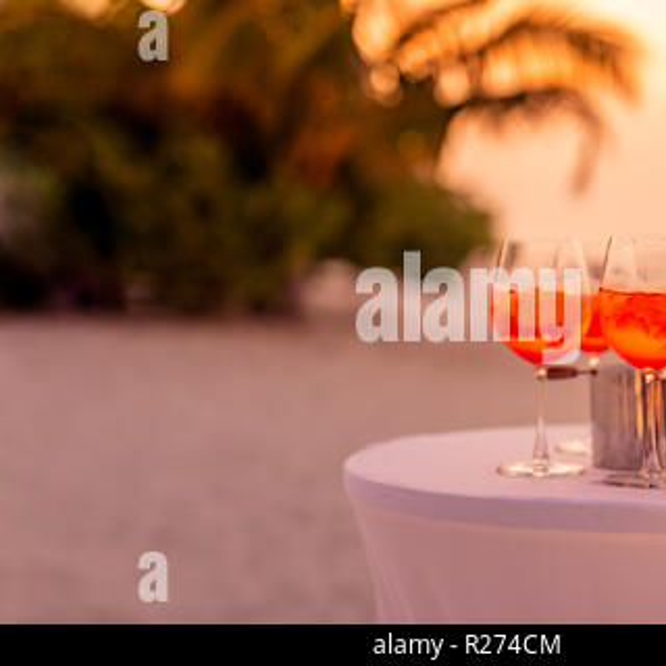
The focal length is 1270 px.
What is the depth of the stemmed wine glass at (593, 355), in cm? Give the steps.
Edge pixels: (596, 273), (567, 454)
Physical size ~ 32.2 cm
Size in the image = sqrt((596 - 567)**2 + (454 - 273)**2) = 183 px
Depth = focal length * physical size / size in the image = 1270 * 32.2 / 183 = 223.5 cm
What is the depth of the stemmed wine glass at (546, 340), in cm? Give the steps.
Edge pixels: (540, 242), (540, 477)
Physical size ~ 38.1 cm
Size in the image = 477 - 242 = 235 px
Depth = focal length * physical size / size in the image = 1270 * 38.1 / 235 = 205.9 cm
